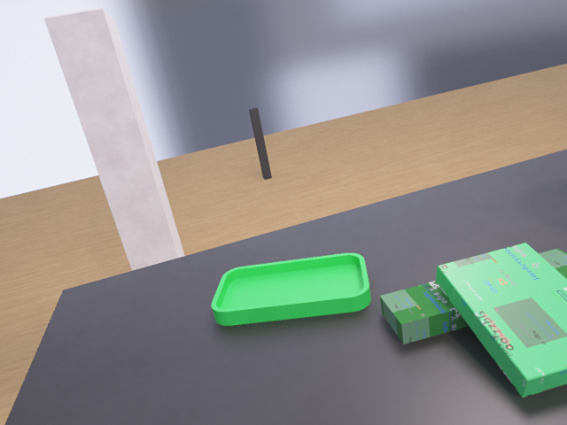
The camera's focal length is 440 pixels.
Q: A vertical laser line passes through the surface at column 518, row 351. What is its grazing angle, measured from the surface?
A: About 76°.
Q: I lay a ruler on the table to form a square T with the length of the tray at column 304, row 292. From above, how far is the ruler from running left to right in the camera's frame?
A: About 82°.
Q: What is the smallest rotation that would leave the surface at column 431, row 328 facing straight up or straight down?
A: About 90°.
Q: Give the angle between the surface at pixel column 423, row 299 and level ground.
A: About 0°.
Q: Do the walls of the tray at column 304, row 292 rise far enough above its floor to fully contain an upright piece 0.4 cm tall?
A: Yes.
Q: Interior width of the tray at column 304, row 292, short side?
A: About 5.6 cm.
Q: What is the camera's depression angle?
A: About 21°.
